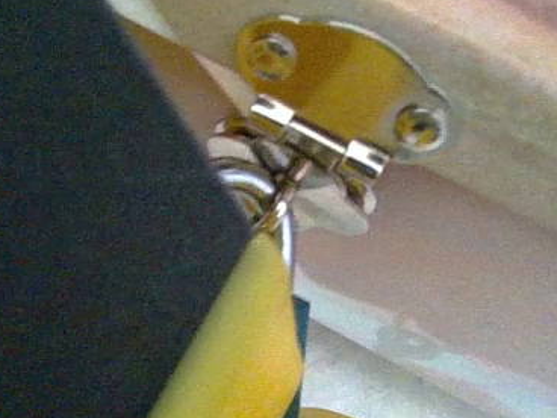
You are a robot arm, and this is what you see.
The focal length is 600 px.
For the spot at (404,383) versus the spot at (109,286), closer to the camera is the spot at (109,286).
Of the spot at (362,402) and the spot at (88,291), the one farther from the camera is the spot at (362,402).
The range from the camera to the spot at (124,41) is 32 millimeters.
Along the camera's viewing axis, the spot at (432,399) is 173 millimeters out.
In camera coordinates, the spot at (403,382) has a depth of 173 millimeters.
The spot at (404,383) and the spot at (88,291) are 155 millimeters apart.
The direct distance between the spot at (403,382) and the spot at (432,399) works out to 9 millimeters.
